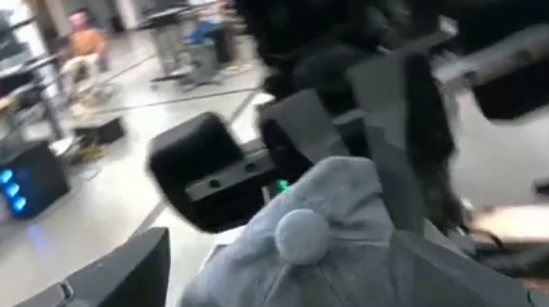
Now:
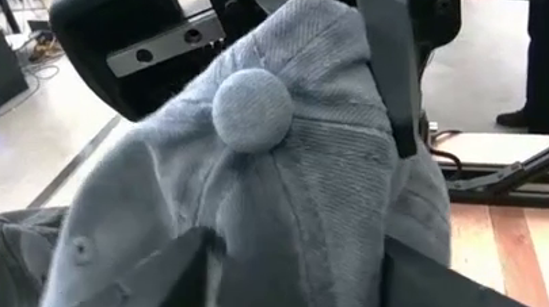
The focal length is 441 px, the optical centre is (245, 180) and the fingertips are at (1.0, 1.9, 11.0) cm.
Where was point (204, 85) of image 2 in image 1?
[266, 220]
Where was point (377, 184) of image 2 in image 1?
[397, 279]
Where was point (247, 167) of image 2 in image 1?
[302, 274]
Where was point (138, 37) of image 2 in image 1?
[210, 171]
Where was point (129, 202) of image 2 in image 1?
out of view
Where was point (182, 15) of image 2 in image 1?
[242, 153]
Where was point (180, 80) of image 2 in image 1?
[244, 205]
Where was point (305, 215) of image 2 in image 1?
[349, 304]
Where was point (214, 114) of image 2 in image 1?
[277, 240]
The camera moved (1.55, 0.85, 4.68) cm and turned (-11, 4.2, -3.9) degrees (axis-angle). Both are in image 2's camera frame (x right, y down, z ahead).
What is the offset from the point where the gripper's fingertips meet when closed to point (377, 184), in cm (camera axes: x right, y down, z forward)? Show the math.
In image 1: (397, 279)
Lens distortion: too large to triangulate
Estimated depth ≈ 9.3 cm
Right of the camera = (x - centre x) × depth / focal length = (377 - 245) × 9.3 / 441 = 2.8 cm
Down from the camera = (y - centre y) × depth / focal length = (184 - 180) × 9.3 / 441 = 0.1 cm
From the fingertips = (right, down, depth) - fingertips = (2.8, 0.1, 9.3) - (1.0, 1.9, 11.0) = (1.8, -1.8, -1.7) cm
If I closed now, would that point be between the fingertips? no
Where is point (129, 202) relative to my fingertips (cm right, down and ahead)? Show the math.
In image 1: out of view, so can't triangulate
Estimated depth ≈ 10.8 cm
Right of the camera = (x - centre x) × depth / focal length = (129 - 245) × 10.8 / 441 = -2.8 cm
Down from the camera = (y - centre y) × depth / focal length = (202 - 180) × 10.8 / 441 = 0.5 cm
From the fingertips = (right, down, depth) - fingertips = (-2.8, 0.5, 10.8) - (1.0, 1.9, 11.0) = (-3.8, -1.4, -0.2) cm
If I closed now, would that point be between the fingertips? maybe
